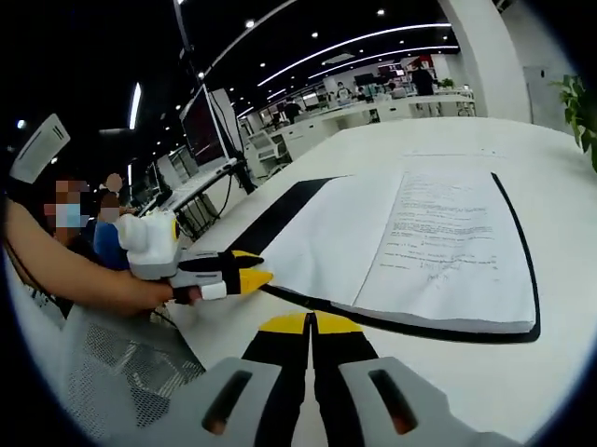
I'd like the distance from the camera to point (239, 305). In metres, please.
Approx. 0.238 m
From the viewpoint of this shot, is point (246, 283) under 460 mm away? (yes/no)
Yes
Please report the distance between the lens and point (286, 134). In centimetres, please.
Approx. 274.2 cm
